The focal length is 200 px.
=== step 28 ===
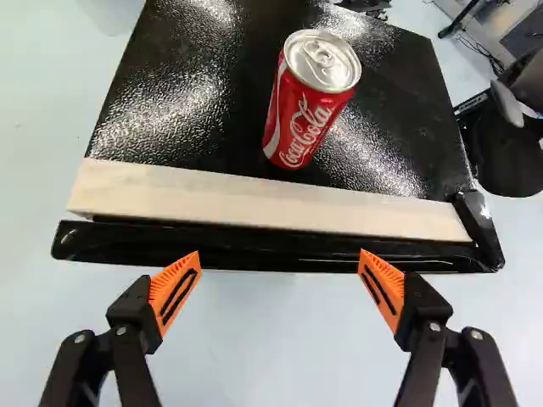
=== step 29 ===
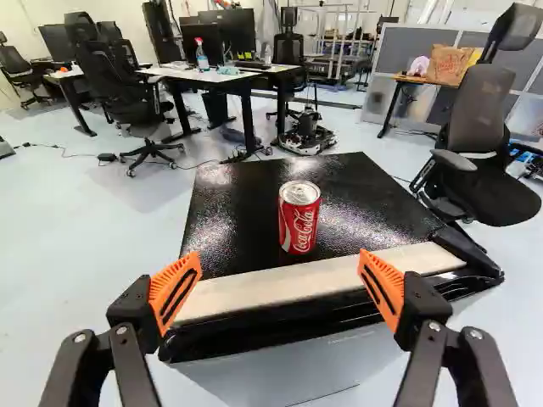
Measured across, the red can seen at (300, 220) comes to 5 cm.
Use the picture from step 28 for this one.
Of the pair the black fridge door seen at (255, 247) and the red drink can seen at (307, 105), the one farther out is the black fridge door.
